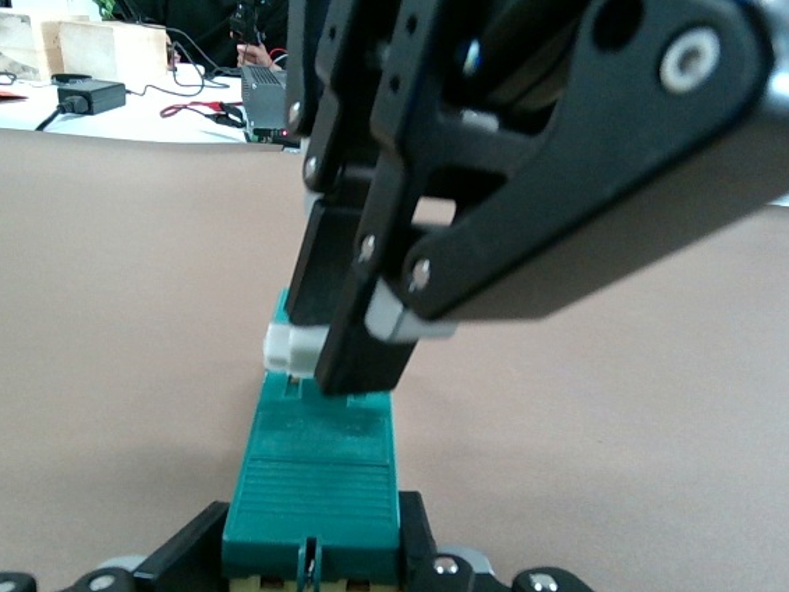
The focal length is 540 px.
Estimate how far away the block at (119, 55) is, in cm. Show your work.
Real span ≈ 17.5 cm
Edge pixels: (63, 55), (166, 55)
Span in the image = 166 − 63 = 103 px
Distance = focal length × real span ÷ span in the image = 540 × 17.5 ÷ 103 = 91.7 cm
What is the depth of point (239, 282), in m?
0.302
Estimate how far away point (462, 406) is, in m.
0.222
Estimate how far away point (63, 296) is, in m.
0.269
